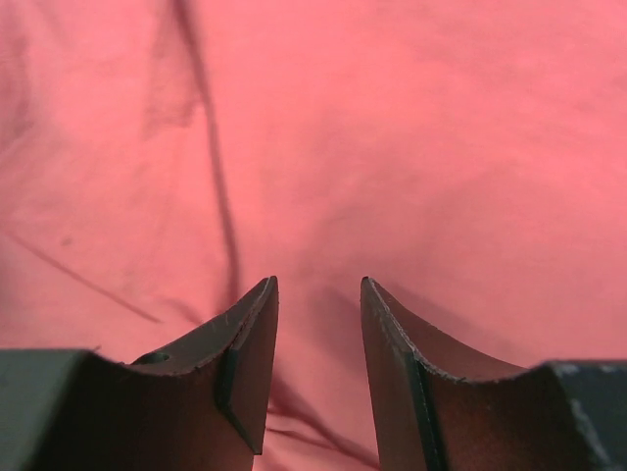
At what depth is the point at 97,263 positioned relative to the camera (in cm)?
21.8

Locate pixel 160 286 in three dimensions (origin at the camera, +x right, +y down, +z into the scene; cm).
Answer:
(-8.6, 2.4, 20.6)

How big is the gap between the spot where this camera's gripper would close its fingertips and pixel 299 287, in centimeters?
3.4

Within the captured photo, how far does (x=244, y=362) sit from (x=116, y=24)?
21.1cm

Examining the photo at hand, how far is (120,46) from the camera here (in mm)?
206

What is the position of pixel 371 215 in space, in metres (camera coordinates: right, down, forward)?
(0.022, -0.012, 0.170)

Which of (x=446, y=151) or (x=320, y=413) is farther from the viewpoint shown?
(x=320, y=413)

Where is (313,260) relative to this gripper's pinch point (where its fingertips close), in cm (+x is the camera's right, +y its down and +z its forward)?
(-0.2, -0.9, 3.0)

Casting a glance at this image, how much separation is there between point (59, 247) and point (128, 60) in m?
0.115

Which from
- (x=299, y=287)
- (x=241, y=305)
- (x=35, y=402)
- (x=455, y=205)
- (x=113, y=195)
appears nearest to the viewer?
(x=35, y=402)

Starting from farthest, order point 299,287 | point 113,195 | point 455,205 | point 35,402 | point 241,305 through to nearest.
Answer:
point 113,195 → point 299,287 → point 455,205 → point 241,305 → point 35,402

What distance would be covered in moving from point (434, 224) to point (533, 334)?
0.059 meters

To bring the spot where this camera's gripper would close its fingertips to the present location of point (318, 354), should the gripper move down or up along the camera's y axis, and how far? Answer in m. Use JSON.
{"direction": "down", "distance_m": 0.035}

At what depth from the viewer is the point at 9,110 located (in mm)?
229

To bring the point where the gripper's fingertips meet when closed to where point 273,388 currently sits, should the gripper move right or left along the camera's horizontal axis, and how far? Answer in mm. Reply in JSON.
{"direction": "left", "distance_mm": 22}

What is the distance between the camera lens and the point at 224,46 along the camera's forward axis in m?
0.187

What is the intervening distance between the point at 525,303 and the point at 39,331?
26.9 centimetres

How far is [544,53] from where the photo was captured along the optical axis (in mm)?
147

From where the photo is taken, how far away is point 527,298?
0.153 m

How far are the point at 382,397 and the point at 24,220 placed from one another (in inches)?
9.53

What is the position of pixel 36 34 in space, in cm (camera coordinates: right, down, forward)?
(-16.6, -12.0, 22.2)

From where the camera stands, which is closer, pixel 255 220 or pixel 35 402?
pixel 35 402

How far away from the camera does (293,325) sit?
0.603ft

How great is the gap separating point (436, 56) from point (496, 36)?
0.023 meters

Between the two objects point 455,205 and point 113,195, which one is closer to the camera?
point 455,205

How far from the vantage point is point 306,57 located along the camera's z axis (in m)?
0.176

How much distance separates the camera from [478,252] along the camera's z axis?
15.8cm
